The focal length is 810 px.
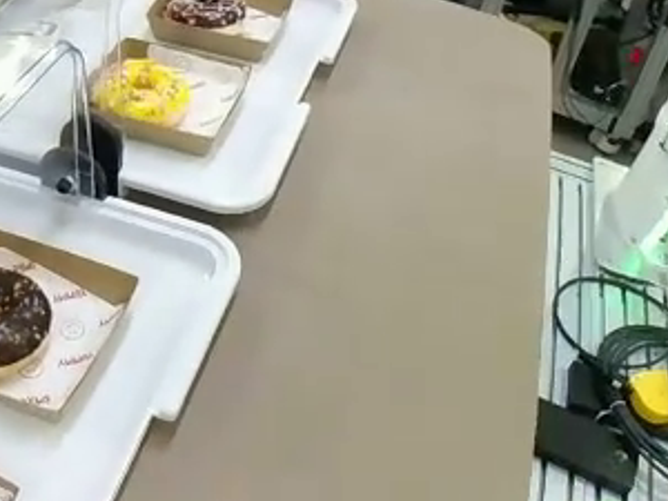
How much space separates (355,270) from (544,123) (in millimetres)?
359

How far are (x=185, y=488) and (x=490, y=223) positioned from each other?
39.4 centimetres

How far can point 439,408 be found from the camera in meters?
0.59

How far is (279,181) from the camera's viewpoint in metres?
0.72

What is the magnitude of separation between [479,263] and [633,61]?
2307mm

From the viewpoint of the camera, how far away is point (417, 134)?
83.0cm

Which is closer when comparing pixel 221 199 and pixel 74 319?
pixel 74 319

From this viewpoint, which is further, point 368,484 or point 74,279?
point 74,279

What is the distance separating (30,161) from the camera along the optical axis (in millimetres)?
663

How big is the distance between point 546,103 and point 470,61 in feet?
0.35

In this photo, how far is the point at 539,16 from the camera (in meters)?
3.00

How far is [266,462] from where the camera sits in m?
0.53

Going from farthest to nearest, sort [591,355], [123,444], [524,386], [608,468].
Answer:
[591,355], [608,468], [524,386], [123,444]

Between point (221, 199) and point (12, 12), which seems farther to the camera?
point (221, 199)

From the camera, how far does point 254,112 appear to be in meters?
0.79

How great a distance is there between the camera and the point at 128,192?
684 millimetres

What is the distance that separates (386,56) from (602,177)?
0.38m

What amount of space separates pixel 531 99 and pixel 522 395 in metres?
0.45

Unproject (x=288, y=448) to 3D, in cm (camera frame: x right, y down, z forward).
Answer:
(-3.0, 13.4, 53.7)

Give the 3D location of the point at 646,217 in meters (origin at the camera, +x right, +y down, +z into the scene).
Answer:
(0.394, -0.046, 0.968)

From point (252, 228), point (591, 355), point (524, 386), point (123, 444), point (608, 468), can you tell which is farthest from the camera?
point (591, 355)

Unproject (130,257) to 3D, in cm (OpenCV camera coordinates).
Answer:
(-16.0, 0.4, 62.1)

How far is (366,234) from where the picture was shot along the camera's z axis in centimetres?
70.5
